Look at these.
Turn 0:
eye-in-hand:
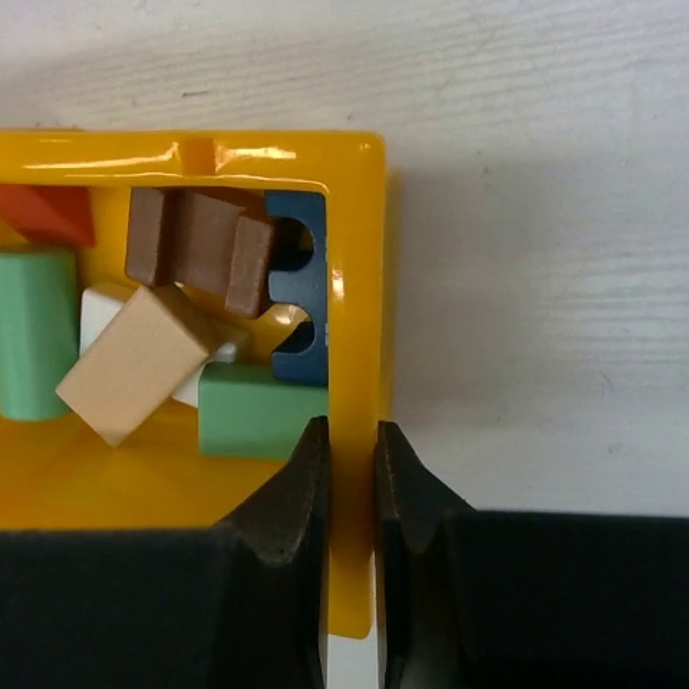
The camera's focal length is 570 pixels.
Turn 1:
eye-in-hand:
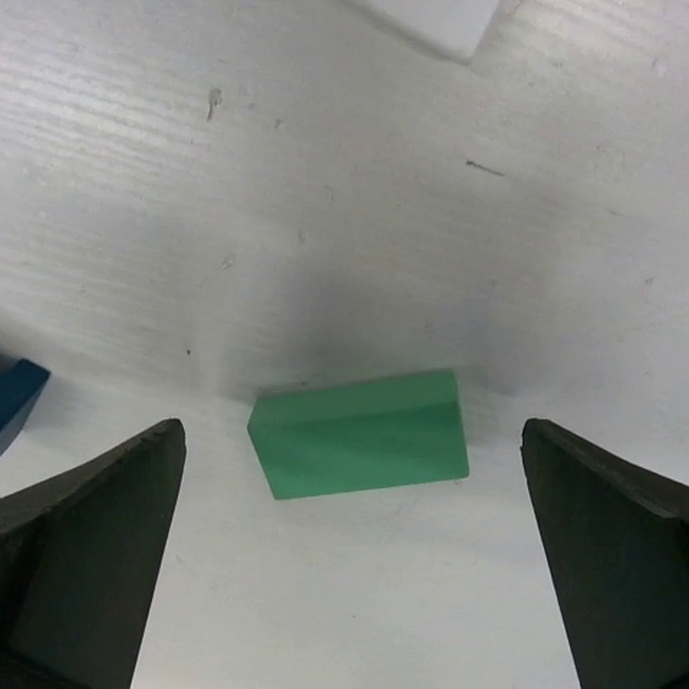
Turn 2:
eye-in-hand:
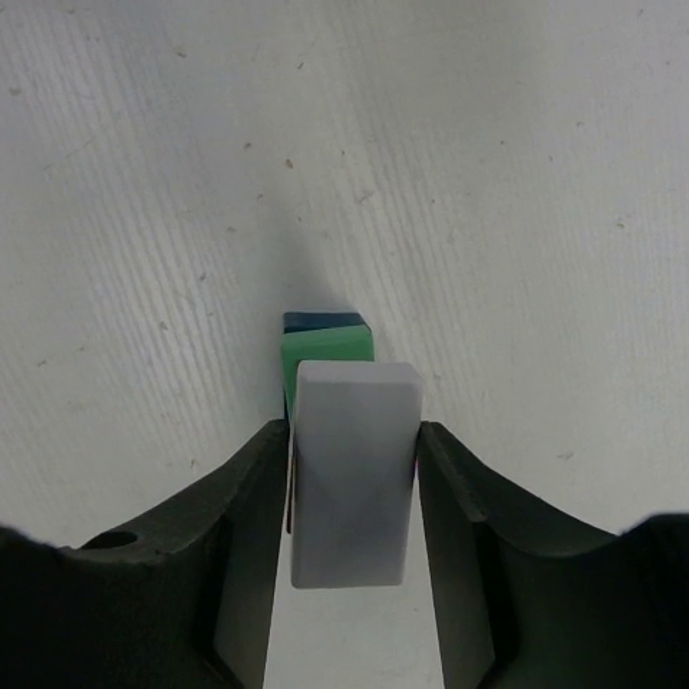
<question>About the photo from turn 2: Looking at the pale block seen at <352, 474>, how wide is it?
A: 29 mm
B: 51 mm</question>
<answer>A: 29 mm</answer>
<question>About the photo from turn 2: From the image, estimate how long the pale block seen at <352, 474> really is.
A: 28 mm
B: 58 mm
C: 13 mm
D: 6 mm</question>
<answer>B: 58 mm</answer>
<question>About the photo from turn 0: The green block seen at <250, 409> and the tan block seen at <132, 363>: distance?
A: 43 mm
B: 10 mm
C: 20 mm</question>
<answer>A: 43 mm</answer>
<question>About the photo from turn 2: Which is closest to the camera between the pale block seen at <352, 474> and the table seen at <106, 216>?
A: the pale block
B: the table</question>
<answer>A: the pale block</answer>
